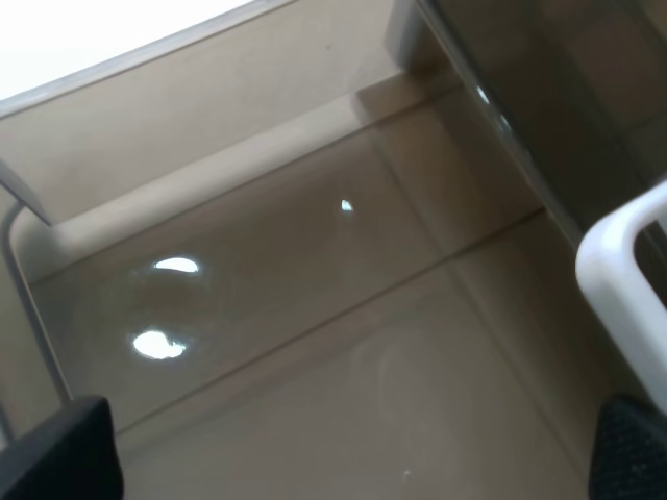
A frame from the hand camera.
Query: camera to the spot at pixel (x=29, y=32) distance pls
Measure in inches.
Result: 10.7 inches
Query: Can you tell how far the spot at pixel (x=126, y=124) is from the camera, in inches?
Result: 8.7 inches
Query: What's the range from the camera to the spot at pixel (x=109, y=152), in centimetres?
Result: 22.8 centimetres
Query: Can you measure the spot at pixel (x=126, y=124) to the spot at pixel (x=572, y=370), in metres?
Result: 0.197 metres
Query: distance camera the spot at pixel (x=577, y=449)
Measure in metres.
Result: 0.255 metres
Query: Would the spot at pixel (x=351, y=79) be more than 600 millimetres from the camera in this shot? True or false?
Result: false
